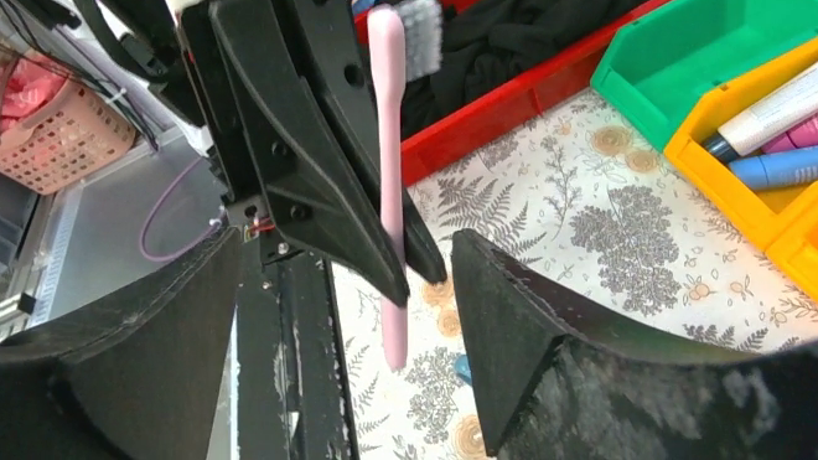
What is the distance between the camera and the pink toothbrush at pixel <404, 26>? No need to be exact. Use a full sentence. Looking through the camera, the pink toothbrush at pixel <404, 26> is about 135 millimeters away.
How should I move, left or right, to get my gripper in line with the pink toothbrush at pixel <404, 26>? Use a full sentence. The pink toothbrush at pixel <404, 26> lies to the gripper's right.
